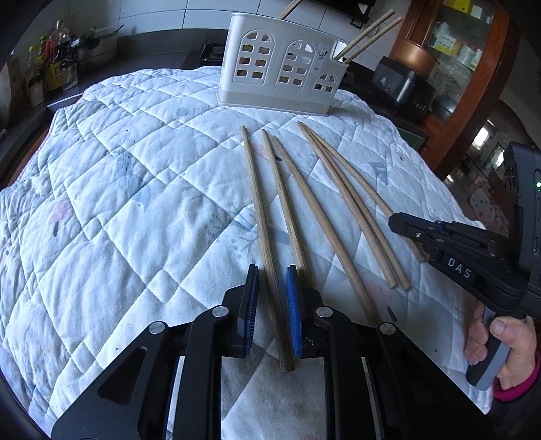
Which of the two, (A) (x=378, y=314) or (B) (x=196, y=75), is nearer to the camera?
(A) (x=378, y=314)

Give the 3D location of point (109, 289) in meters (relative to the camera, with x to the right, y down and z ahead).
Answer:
(-0.100, 0.043, 0.093)

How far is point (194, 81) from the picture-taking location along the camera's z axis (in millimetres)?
316

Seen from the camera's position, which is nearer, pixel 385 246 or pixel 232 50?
pixel 385 246

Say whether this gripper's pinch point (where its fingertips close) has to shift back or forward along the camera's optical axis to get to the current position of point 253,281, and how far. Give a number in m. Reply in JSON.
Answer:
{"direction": "back", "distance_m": 0.030}

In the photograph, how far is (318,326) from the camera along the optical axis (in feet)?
0.23

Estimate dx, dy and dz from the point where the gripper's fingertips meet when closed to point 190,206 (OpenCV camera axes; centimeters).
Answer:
(-6.1, -4.4, 1.5)

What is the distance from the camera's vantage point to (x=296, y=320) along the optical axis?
0.246ft

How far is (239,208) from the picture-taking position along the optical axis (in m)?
0.16

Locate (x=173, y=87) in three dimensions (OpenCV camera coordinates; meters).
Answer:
(-0.176, -0.234, 0.286)

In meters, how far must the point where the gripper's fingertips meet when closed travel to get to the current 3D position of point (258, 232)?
0.03

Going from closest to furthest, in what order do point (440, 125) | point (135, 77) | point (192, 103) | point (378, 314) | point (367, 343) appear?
point (367, 343) → point (378, 314) → point (192, 103) → point (135, 77) → point (440, 125)

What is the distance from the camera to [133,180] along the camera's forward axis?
0.15 meters

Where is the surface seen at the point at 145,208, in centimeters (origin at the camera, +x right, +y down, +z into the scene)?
(-9.5, -0.8, 13.4)

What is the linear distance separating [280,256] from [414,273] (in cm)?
13.4

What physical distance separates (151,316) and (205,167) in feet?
0.42

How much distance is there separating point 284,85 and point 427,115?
40.18 inches

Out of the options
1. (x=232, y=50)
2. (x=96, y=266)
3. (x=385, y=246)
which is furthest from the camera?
(x=232, y=50)

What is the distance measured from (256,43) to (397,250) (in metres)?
0.29

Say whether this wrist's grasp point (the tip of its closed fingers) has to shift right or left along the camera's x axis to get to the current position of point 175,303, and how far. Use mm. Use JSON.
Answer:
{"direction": "left", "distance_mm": 55}

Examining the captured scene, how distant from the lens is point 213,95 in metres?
0.28

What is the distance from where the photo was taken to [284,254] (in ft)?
0.46

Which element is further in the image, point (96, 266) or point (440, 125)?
point (440, 125)

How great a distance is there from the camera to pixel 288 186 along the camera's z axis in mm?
185

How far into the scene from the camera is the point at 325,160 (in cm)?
22.3

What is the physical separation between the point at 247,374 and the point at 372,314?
0.301 ft

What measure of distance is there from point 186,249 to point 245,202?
2.36 inches
